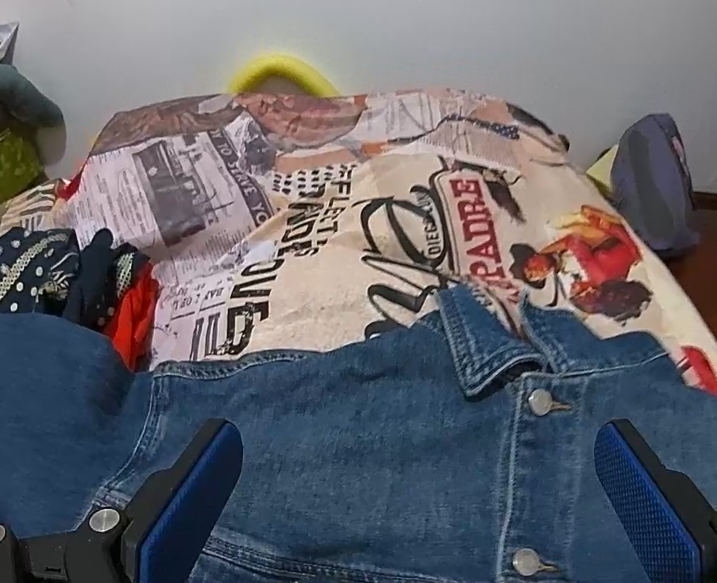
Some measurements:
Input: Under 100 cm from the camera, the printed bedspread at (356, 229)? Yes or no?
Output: yes
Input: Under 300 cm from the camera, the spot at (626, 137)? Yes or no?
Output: yes
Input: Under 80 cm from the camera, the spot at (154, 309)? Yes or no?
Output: yes
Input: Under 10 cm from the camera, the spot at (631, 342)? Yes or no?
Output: no
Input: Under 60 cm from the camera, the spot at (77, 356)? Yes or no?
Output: yes
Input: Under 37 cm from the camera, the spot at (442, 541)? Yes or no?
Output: yes
